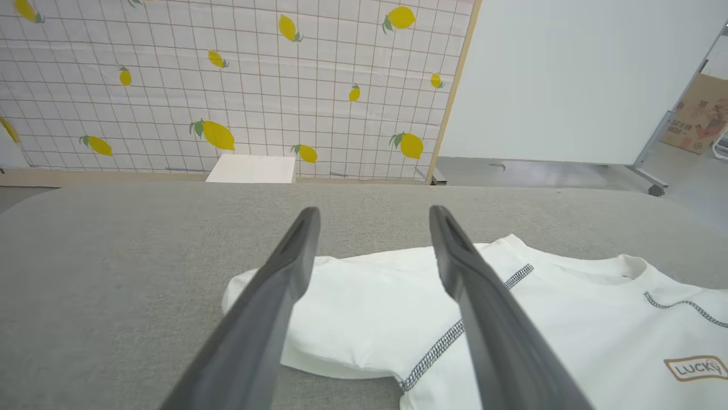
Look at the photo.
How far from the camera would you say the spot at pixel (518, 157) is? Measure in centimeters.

Roughly 121.6 cm.

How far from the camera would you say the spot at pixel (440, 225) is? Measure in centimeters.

Roughly 9.6 cm.

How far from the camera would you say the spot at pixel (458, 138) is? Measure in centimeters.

Roughly 110.8 cm.

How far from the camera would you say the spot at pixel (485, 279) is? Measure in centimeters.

Roughly 7.4 cm.

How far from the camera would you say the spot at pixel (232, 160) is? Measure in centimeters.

Roughly 83.5 cm.

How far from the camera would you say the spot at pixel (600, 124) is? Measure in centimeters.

Roughly 116.1 cm.

